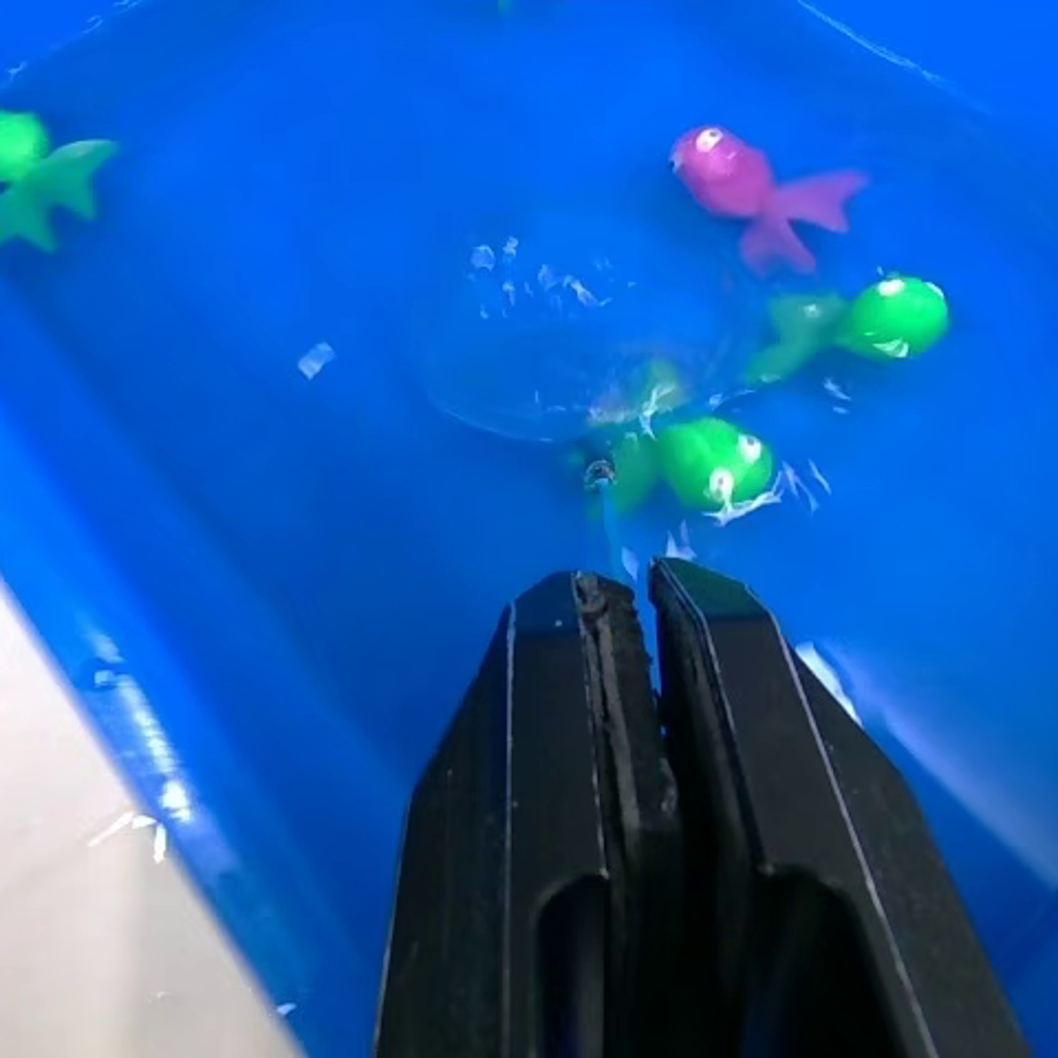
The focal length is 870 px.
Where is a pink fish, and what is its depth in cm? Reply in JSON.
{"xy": [724, 170], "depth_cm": 17.5}
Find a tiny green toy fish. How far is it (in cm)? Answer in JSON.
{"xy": [3, 144], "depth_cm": 17.8}
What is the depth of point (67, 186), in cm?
18.1
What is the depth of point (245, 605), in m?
0.15
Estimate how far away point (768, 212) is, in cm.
17.6
